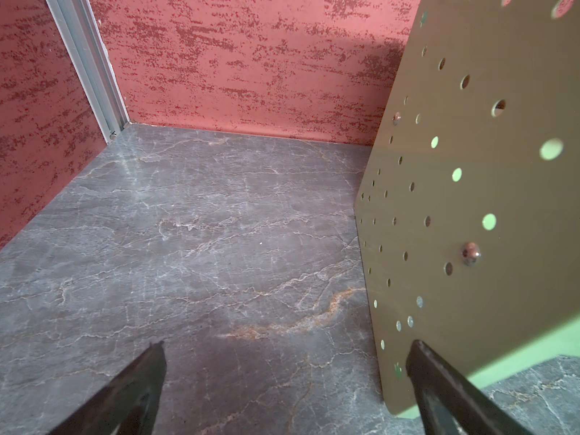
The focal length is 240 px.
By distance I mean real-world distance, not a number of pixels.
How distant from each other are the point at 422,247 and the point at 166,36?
16.63 inches

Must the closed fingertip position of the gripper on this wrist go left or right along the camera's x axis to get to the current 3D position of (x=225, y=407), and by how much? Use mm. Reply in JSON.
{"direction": "left", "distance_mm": 40}

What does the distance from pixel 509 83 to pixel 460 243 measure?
0.058m

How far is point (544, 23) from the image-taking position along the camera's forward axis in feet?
0.255

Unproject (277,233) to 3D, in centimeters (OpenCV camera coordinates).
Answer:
(-1.4, 1.6, 26.4)

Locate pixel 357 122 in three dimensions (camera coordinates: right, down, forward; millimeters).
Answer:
(118, -157, 431)

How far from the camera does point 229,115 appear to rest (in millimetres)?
428

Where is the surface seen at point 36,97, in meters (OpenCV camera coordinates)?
(-0.308, -0.137, 0.291)

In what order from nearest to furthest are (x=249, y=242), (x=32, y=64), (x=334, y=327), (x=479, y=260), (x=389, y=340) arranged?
(x=479, y=260) < (x=389, y=340) < (x=334, y=327) < (x=249, y=242) < (x=32, y=64)

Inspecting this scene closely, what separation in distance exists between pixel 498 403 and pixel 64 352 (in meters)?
0.308

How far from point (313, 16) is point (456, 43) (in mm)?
277

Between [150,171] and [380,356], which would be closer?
[380,356]

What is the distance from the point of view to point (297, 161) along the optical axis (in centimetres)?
36.5

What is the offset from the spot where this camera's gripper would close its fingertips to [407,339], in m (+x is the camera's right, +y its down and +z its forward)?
(0.069, 0.016, 0.047)

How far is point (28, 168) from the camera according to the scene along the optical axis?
0.285m

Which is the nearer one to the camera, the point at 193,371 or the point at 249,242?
the point at 193,371

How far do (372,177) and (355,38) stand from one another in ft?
0.763

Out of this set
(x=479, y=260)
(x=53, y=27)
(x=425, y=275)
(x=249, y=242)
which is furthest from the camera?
(x=53, y=27)

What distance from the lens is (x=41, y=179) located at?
302 mm

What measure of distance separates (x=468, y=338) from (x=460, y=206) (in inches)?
1.99

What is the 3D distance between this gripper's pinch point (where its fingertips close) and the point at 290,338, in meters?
0.102

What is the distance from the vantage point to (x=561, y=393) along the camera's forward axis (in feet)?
0.608

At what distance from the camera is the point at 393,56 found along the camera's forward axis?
363mm

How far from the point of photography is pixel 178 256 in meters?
0.232

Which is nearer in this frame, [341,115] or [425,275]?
[425,275]

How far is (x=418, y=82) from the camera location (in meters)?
0.162

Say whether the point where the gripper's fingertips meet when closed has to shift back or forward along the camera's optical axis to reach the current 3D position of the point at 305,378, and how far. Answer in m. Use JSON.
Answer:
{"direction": "forward", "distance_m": 0.077}
